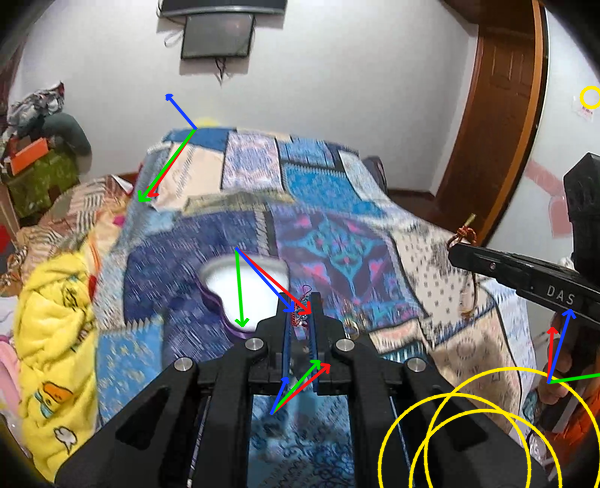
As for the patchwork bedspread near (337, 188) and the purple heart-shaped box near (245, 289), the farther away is the patchwork bedspread.
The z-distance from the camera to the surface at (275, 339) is 86 millimetres.
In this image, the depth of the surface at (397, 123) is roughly 1521 millimetres.
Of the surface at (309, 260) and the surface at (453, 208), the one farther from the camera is the surface at (453, 208).
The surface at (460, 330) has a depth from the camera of 231 millimetres.
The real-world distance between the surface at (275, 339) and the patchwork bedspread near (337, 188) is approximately 633 millimetres.
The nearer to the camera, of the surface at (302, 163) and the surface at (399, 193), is the surface at (302, 163).
